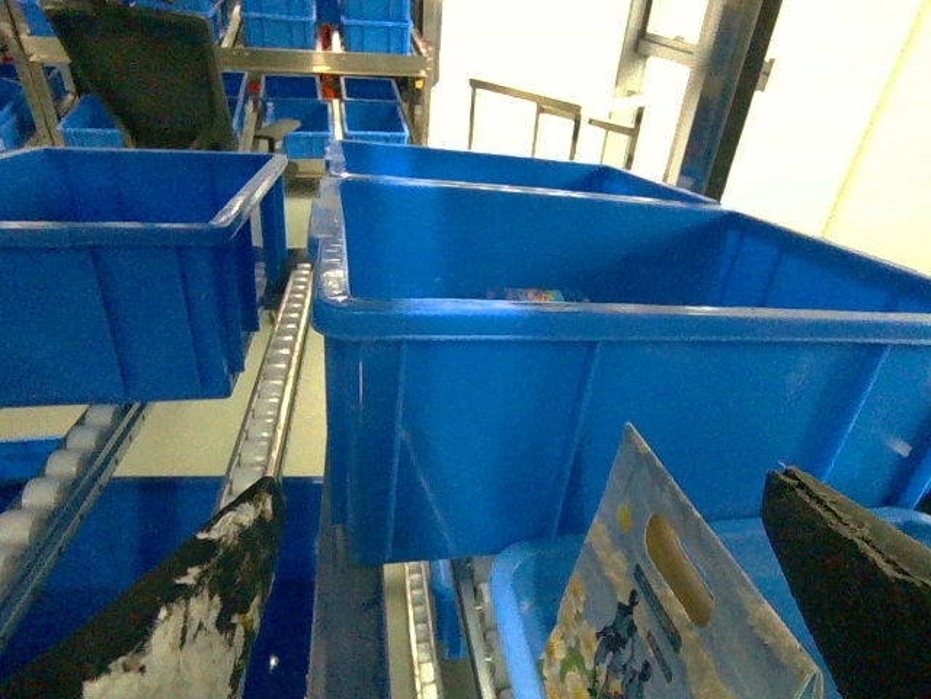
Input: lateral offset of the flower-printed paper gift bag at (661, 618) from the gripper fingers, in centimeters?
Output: That's 6.1 cm to the right.
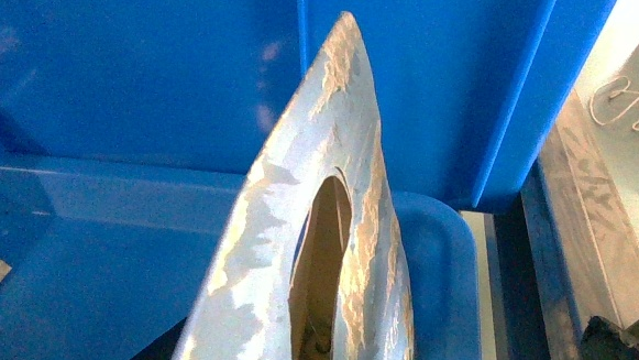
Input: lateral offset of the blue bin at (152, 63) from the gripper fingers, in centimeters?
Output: That's 11.0 cm to the left.
